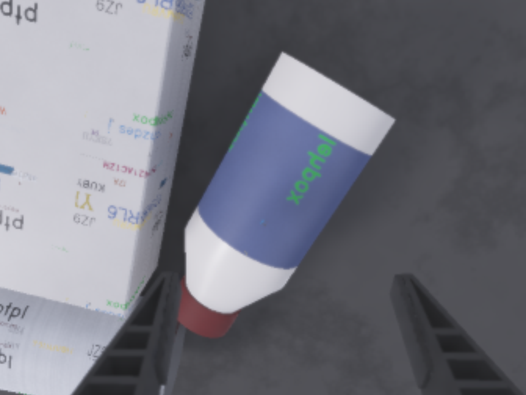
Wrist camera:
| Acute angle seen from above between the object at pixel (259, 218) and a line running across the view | 60 degrees |
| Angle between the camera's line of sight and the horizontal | 73 degrees |
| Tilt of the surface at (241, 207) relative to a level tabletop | 24 degrees |
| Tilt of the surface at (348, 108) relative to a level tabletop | 9 degrees |
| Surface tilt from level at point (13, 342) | 27 degrees |
